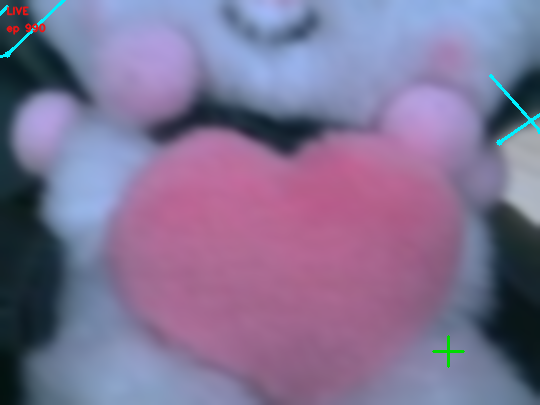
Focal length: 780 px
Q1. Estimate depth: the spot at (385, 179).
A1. 7.5cm

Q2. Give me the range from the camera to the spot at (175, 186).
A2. 7.4cm

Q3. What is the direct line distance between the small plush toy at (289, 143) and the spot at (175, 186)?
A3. 1.4cm

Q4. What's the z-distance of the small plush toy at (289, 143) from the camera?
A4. 8.2cm

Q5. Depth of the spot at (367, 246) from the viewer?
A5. 7.3cm

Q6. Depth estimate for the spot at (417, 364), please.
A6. 7.4cm

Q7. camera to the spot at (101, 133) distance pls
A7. 8.5cm

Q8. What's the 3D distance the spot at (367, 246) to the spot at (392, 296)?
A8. 0.5cm

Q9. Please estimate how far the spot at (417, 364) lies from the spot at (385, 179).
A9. 1.8cm

